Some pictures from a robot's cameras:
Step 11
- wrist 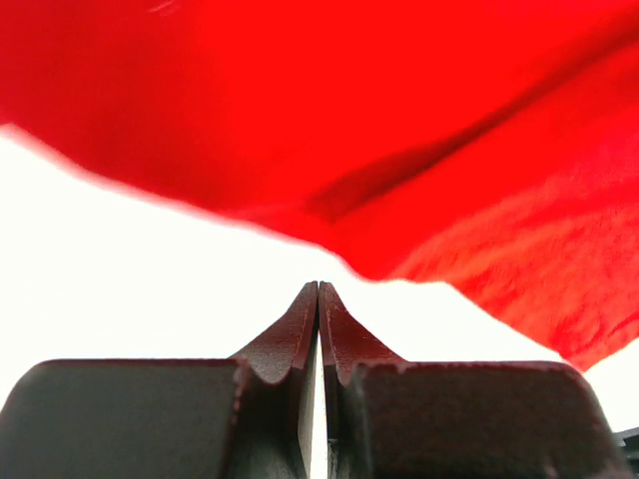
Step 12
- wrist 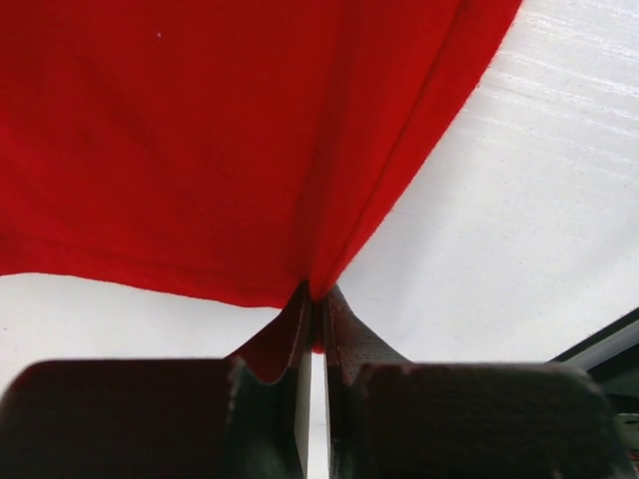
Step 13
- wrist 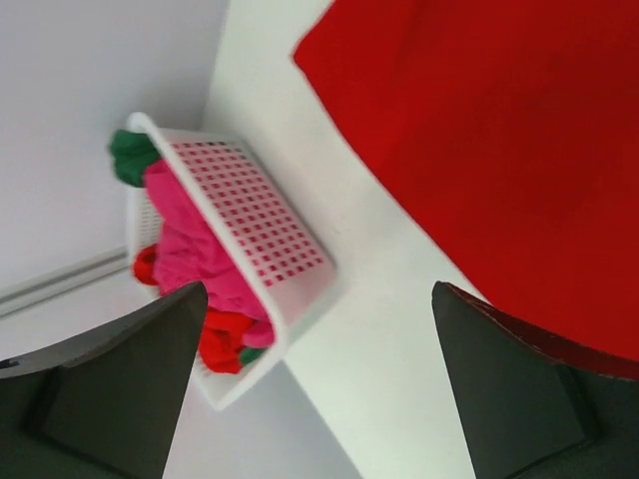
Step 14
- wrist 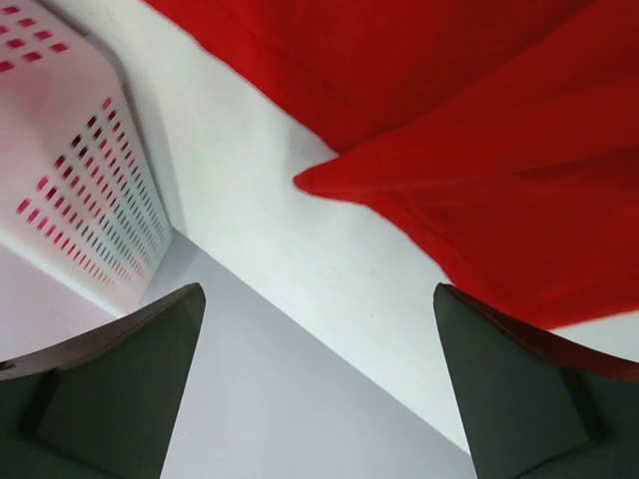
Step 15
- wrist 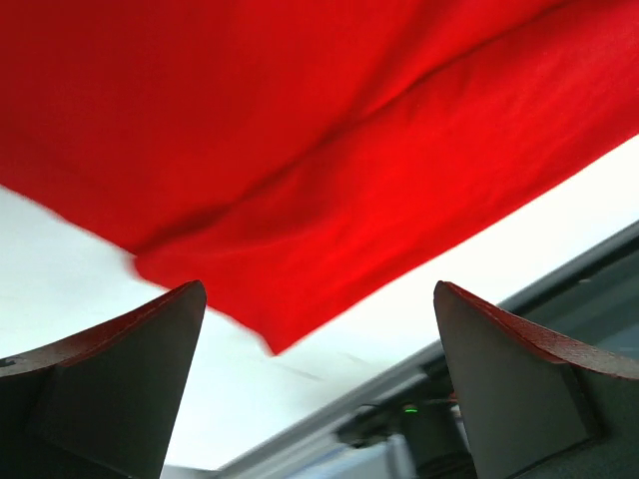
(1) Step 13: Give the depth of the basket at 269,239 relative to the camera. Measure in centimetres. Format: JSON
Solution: {"value_cm": 35.0}
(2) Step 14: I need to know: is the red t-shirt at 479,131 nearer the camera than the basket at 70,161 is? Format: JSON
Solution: {"value": true}
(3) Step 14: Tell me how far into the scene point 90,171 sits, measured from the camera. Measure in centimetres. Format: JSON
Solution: {"value_cm": 22.7}
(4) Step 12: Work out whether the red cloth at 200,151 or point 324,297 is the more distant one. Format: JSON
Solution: {"value": "point 324,297"}
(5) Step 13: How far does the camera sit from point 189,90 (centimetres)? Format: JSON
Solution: {"value_cm": 42.9}
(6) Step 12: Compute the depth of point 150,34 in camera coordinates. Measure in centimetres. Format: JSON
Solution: {"value_cm": 8.2}
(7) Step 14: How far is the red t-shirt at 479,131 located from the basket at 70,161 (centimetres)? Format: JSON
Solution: {"value_cm": 20.2}
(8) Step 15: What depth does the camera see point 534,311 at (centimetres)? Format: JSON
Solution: {"value_cm": 33.9}
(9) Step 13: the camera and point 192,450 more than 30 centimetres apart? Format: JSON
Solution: {"value": true}
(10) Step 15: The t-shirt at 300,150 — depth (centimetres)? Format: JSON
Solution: {"value_cm": 18.7}
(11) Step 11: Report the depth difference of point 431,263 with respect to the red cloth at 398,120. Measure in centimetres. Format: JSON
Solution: {"value_cm": 3.8}
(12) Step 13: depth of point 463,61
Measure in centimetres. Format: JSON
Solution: {"value_cm": 23.0}
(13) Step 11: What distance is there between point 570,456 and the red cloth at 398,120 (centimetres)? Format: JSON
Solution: {"value_cm": 10.6}
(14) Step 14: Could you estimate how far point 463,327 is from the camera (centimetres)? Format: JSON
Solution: {"value_cm": 12.0}
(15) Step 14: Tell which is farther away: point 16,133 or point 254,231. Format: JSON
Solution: {"value": "point 254,231"}
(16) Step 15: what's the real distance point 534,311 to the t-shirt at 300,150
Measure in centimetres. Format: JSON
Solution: {"value_cm": 27.3}
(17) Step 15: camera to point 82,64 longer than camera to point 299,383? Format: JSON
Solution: {"value": false}
